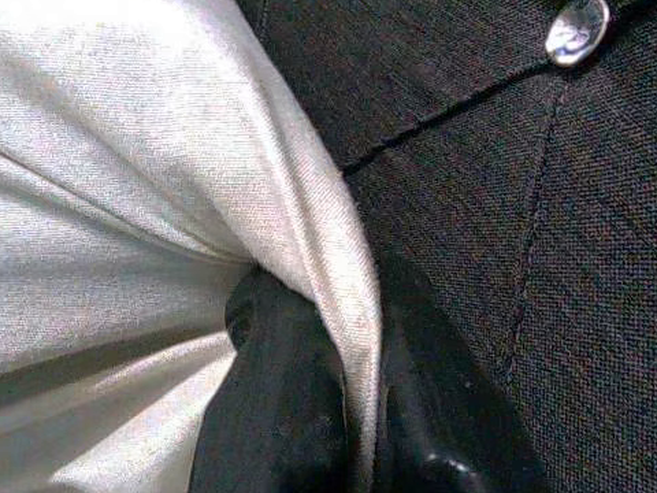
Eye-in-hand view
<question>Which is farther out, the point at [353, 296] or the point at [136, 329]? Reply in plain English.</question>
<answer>Out of the point at [353, 296] and the point at [136, 329], the one further from the camera is the point at [136, 329].</answer>
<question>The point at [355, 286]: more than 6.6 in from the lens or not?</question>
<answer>no</answer>
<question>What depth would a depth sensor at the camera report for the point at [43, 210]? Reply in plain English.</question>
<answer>The estimated depth of the point at [43, 210] from the camera is 3.4 in.</answer>
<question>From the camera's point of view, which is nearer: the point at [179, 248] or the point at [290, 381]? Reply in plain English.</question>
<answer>The nearer to the camera, of the point at [179, 248] and the point at [290, 381], is the point at [290, 381].</answer>
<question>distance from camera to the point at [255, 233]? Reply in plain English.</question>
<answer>The depth of the point at [255, 233] is 2.9 in.</answer>
